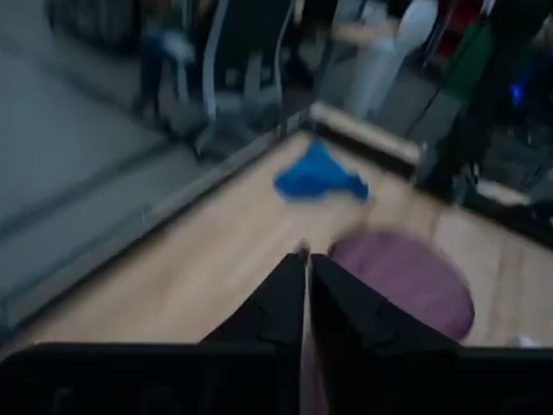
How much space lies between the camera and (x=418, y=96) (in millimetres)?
3673

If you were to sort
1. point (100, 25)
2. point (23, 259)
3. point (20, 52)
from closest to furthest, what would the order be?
point (23, 259) → point (20, 52) → point (100, 25)

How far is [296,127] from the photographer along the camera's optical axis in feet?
3.06

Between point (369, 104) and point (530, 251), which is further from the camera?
point (369, 104)

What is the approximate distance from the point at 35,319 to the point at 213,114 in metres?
1.71

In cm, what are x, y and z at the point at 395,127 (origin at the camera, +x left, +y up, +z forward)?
(-98.2, 65.9, 307.4)

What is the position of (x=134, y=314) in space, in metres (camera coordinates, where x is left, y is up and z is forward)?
(0.184, -0.138, 0.478)

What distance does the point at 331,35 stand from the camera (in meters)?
2.54

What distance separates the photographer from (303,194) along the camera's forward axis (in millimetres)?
739

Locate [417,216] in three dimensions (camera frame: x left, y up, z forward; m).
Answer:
(-0.292, -0.018, 0.770)

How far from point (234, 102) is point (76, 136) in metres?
0.90

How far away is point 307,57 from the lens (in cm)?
339.6

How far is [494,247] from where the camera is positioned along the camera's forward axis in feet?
2.45

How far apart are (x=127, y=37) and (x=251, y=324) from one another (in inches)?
137.76

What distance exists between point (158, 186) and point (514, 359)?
1983 mm

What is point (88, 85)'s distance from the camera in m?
2.51

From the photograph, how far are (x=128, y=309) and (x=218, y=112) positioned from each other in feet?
5.72

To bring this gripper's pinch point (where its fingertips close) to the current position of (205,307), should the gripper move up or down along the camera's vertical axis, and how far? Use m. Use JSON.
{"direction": "down", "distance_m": 0.116}

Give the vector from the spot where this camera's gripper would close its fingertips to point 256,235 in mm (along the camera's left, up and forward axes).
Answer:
(44, -28, 519)

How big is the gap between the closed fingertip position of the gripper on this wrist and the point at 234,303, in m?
0.43

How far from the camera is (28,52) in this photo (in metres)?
2.68

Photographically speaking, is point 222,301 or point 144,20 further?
point 144,20

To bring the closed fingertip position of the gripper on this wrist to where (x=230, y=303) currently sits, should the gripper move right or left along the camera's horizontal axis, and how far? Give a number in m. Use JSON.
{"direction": "left", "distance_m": 0.074}

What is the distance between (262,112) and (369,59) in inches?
46.76

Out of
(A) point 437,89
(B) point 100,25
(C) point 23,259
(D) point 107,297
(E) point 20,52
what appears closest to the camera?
(D) point 107,297

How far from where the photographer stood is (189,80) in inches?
81.94

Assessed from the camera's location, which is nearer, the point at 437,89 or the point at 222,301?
the point at 222,301
